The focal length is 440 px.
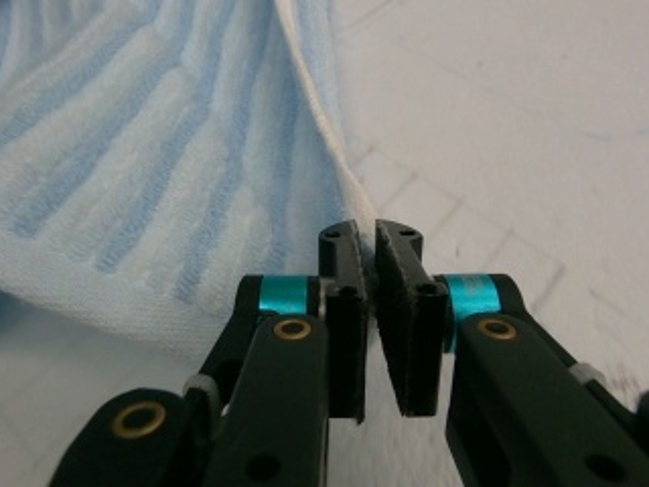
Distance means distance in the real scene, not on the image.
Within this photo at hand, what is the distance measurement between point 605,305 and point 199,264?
125mm

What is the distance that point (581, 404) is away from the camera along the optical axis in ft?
0.176

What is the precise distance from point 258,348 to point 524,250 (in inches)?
4.45

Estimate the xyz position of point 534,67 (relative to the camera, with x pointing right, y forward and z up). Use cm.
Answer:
(9.4, 19.6, 7.8)

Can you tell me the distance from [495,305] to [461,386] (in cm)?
1.7

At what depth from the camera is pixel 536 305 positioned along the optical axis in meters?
0.138

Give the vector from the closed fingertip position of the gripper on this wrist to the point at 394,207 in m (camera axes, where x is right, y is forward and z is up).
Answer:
(0.017, 0.043, 0.019)

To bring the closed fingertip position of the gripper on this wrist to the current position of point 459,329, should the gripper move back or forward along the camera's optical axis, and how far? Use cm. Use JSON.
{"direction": "back", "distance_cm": 4.2}

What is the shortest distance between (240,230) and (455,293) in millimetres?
79

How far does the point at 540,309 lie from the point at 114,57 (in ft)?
0.629

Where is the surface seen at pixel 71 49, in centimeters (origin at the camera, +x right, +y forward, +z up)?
(-10.7, 18.4, 8.2)

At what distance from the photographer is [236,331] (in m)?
0.076

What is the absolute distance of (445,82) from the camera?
190 millimetres

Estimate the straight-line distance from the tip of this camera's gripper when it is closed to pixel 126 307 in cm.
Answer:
6.0

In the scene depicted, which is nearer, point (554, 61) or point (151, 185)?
point (151, 185)

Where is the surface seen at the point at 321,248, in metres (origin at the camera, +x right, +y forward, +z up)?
(-0.001, 0.099, -0.001)

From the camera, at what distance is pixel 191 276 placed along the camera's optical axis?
4.93 inches

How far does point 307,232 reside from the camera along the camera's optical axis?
0.456 feet

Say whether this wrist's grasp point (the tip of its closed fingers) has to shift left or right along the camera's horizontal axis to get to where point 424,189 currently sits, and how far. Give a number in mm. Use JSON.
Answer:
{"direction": "right", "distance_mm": 29}

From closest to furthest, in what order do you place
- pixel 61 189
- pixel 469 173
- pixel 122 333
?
pixel 122 333, pixel 61 189, pixel 469 173

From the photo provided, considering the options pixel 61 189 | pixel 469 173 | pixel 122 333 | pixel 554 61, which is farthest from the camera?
pixel 554 61

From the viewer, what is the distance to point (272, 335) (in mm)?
68

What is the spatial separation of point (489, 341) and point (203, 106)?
0.151 metres

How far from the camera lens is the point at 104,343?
0.112 m

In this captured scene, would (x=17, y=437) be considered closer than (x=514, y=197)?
Yes

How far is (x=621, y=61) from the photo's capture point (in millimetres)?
199

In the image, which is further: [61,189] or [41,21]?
[41,21]
